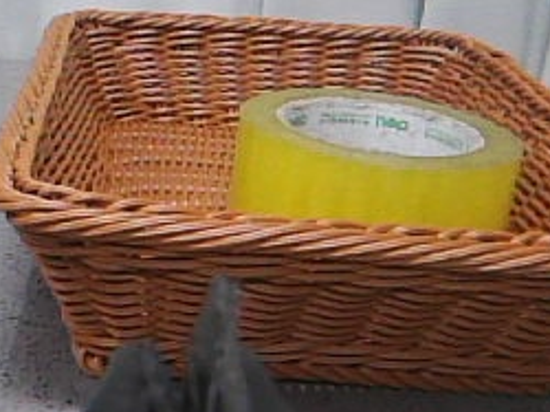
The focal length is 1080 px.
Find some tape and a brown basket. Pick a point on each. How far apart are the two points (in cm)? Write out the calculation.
Tape: pixel (322, 150), depth ~ 38.5 cm
Brown basket: pixel (108, 170), depth ~ 51.7 cm
Difference in the image plane ~ 8.7 cm
Depth difference = 51.7 - 38.5 = 13.2 cm
Straight-line distance = sqrt(difference in the image plane**2 + depth difference**2) = sqrt(8.7**2 + 13.2**2) = 15.8 cm
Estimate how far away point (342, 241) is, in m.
0.30
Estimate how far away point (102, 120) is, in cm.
57.4
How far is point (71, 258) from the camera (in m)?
0.31
